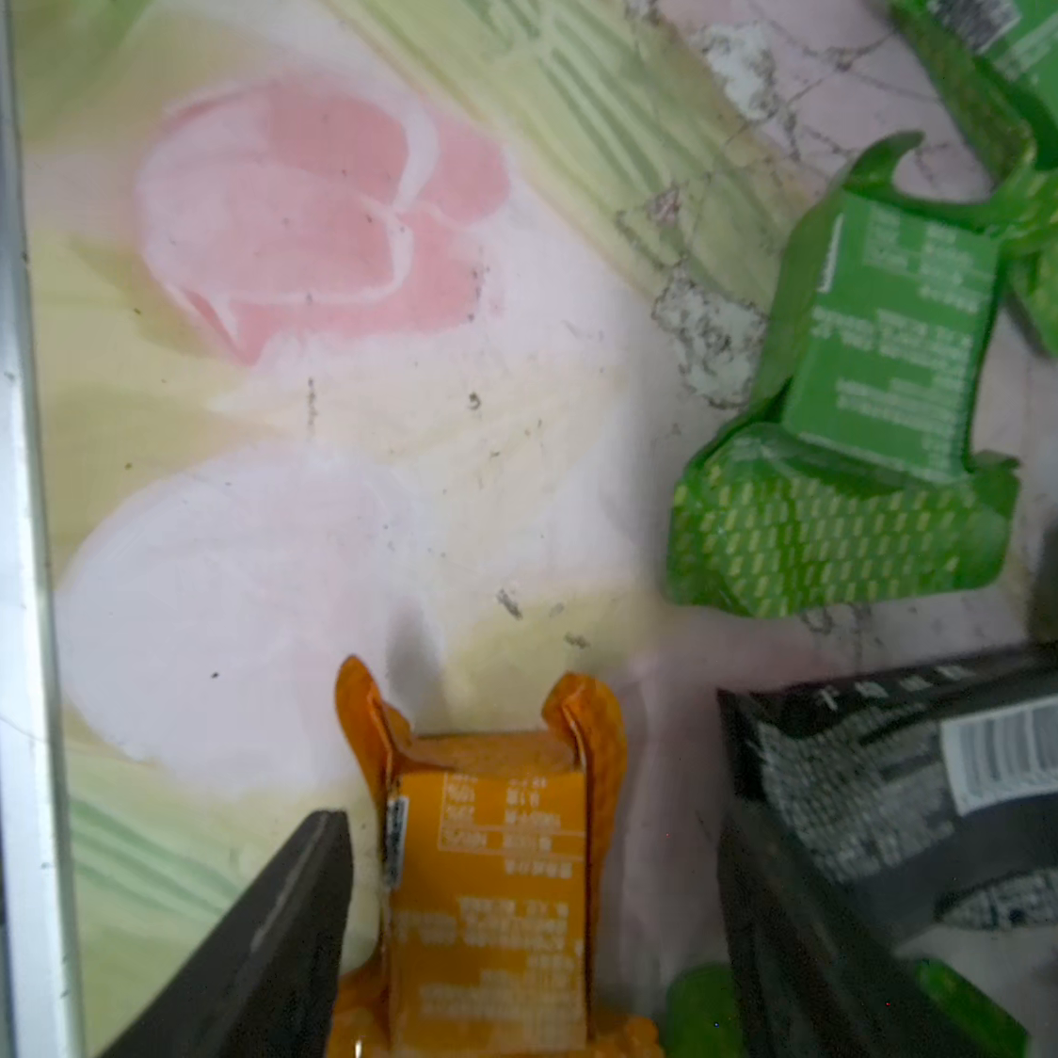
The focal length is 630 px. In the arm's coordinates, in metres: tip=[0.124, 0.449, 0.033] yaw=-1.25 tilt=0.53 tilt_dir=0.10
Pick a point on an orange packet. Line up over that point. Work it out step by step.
Orange packet: at (484, 887)
Spot straight below the gripper: (532, 837)
Gap right in the image ≈ -0.008 m
Gap up in the image ≈ -0.007 m
Image right, in the arm's axes = (cos(yaw), sin(yaw)) = (cos(-1.25), sin(-1.25)) = (0.315, -0.949)
Image up, in the arm's axes = (-sin(yaw), cos(yaw)) = (0.949, 0.315)
Move = gap right × image right + gap up × image up = -0.008 × (0.315, -0.949) + (-0.007) × (0.949, 0.315) = (-0.009, 0.005) m
Goal = tip + move = (0.124, 0.449) + (-0.009, 0.005) = (0.115, 0.454) m
Length of the move = √((-0.009)² + 0.005²) = 0.010 m
Lined up already (within 0.02 m)? 0.010 < 0.02, so yes
